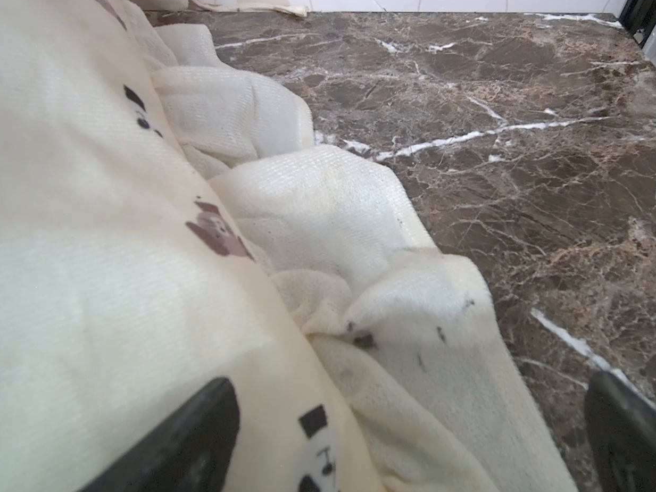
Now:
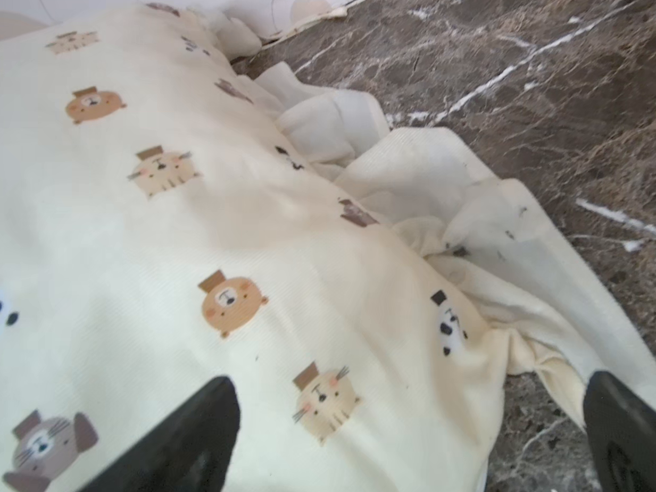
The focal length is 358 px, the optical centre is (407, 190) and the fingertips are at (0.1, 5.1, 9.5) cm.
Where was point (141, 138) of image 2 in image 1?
out of view
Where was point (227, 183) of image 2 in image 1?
out of view
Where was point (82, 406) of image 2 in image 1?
out of view
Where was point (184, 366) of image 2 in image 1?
out of view
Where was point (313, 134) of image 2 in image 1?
[204, 110]
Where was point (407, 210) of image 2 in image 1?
[304, 257]
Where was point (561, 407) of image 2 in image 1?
out of view
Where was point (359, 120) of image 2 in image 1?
[279, 121]
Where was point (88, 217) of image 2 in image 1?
out of view
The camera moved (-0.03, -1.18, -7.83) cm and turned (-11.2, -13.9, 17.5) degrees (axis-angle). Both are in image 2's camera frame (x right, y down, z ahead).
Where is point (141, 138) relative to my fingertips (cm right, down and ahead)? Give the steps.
In image 1: out of view, so can't triangulate
Depth ≈ 20.4 cm
Right of the camera ≈ -15.2 cm
Down from the camera ≈ -2.8 cm
Offset = (right, down, depth) - fingertips = (-15.2, -2.8, 20.4) - (0.1, 5.1, 9.5) = (-15.3, -7.9, 10.9) cm
Would closing now pinch that exact spot? no
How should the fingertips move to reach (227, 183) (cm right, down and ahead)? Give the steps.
In image 1: out of view, so can't triangulate
Depth ≈ 20.2 cm
Right of the camera = (x - centre x) * depth / focal length = (227 - 407) * 20.2 / 358 = -10.2 cm
Down from the camera = (y - centre y) * depth / focal length = (183 - 190) * 20.2 / 358 = -0.4 cm
Offset = (right, down, depth) - fingertips = (-10.2, -0.4, 20.2) - (0.1, 5.1, 9.5) = (-10.3, -5.5, 10.7) cm
Would closing now pinch that exact spot? no
